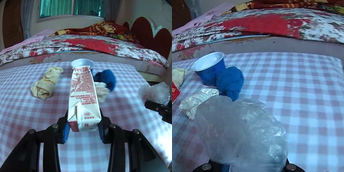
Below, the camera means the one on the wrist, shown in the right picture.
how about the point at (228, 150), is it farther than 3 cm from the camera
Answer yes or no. yes
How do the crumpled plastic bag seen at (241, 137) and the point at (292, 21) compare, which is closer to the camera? the crumpled plastic bag seen at (241, 137)
